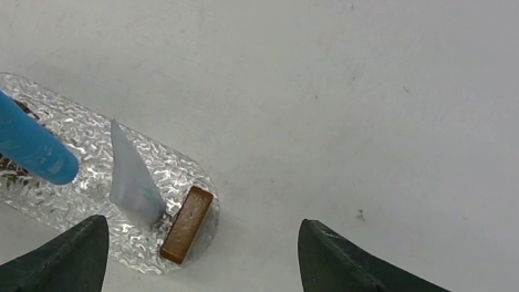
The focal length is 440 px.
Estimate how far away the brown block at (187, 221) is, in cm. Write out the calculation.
Real size ≈ 6.0 cm
Opposite edges: (169, 260), (204, 189)
Apparent size = √((204 - 169)² + (260 - 189)²) = 79 px
Depth = focal length × real size / apparent size = 440 × 6.0 / 79 = 33.4 cm
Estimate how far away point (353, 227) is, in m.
0.41
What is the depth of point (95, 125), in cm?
42.4
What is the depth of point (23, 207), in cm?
41.0
